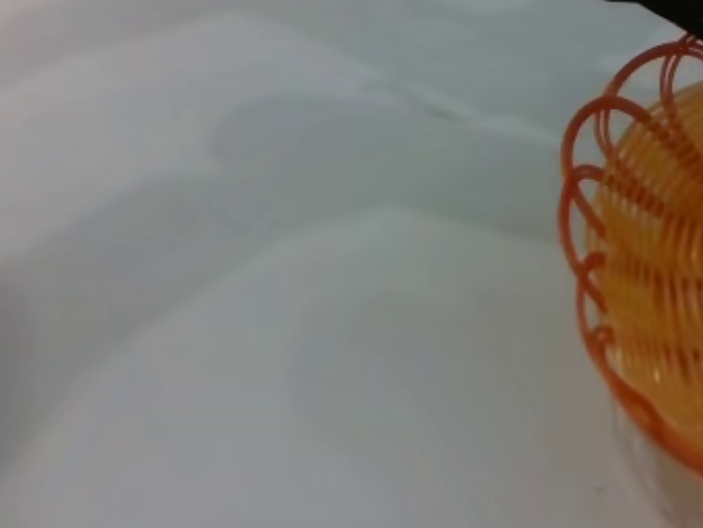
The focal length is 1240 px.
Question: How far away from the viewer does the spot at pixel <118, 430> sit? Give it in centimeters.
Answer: Roughly 36.7 cm from the viewpoint.

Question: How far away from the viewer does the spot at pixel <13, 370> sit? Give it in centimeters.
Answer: Roughly 39.4 cm from the viewpoint.

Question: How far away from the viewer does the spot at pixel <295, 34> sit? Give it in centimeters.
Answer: Roughly 56.9 cm from the viewpoint.

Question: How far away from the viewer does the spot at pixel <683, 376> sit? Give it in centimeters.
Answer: Roughly 33.9 cm from the viewpoint.

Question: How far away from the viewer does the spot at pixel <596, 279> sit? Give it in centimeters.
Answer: Roughly 36.0 cm from the viewpoint.

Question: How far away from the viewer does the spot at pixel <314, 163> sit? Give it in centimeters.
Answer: Roughly 47.5 cm from the viewpoint.

